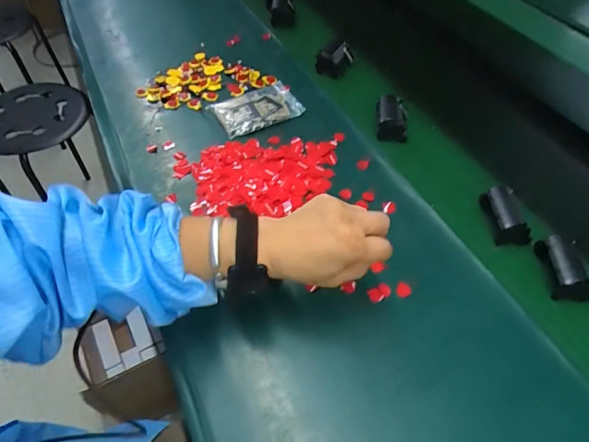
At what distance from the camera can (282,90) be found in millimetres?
659

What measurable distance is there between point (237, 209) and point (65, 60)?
2.551 m

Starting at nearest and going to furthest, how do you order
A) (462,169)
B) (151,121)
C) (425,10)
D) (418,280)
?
(418,280) < (462,169) < (151,121) < (425,10)

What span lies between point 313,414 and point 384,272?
0.568 ft

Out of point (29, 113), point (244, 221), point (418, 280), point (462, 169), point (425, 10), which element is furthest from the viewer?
point (29, 113)

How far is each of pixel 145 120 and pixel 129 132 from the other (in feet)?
0.123

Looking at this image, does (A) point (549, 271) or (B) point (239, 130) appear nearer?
(A) point (549, 271)

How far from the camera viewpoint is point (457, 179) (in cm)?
56.5

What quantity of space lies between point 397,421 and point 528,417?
4.84 inches

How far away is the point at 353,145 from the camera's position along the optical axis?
1.949 feet

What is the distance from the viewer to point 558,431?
0.359 m

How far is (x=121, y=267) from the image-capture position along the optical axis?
312 mm

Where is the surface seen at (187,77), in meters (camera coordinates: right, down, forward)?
(-0.191, -0.256, 0.705)

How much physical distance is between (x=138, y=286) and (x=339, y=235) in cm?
16.7

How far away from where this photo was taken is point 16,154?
1.047 metres

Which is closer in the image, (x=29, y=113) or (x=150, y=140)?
(x=150, y=140)

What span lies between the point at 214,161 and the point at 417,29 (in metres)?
0.856

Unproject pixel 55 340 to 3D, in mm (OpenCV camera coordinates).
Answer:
(-201, 100, 331)

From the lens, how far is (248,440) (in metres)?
0.351

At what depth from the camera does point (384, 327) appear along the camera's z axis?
0.421 metres

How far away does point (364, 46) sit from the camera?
3.814 ft

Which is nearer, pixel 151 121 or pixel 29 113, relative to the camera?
pixel 151 121

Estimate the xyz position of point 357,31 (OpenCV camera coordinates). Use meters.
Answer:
(0.182, -0.550, 1.145)
